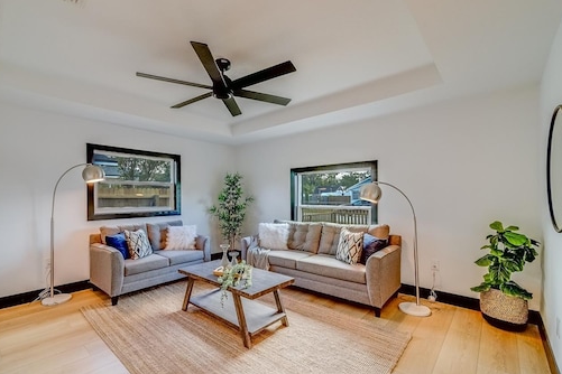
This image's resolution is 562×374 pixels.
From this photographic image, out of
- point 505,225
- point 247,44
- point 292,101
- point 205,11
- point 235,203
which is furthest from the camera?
point 235,203

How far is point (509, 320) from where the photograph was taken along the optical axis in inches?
106

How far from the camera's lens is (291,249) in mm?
4132

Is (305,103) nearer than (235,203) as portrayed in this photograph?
Yes

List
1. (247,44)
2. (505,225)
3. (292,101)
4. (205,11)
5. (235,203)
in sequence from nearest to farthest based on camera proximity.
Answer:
(205,11) → (247,44) → (505,225) → (292,101) → (235,203)

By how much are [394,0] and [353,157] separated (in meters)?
2.43

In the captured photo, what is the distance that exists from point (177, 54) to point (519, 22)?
2576 millimetres

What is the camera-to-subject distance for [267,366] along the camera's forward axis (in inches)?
78.0

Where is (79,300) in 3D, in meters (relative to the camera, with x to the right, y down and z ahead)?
(-2.51, 1.42, 3.05)

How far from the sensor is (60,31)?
2076mm

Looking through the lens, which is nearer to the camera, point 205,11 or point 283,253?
point 205,11

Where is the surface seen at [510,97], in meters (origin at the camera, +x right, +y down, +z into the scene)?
(2.39, -0.92, 3.18)

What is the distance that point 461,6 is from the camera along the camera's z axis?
1848mm

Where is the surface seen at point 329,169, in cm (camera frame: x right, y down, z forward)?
(74, -26, 449)

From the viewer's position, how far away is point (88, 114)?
343cm

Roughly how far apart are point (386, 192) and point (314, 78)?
185 centimetres

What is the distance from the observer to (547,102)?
2.56 m

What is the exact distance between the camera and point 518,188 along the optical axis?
310 centimetres

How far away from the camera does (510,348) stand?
2.39 meters

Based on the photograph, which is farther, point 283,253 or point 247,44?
point 283,253

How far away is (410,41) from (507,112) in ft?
5.04

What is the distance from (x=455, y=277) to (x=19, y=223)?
5308 millimetres

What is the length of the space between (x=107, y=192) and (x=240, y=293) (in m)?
2.89
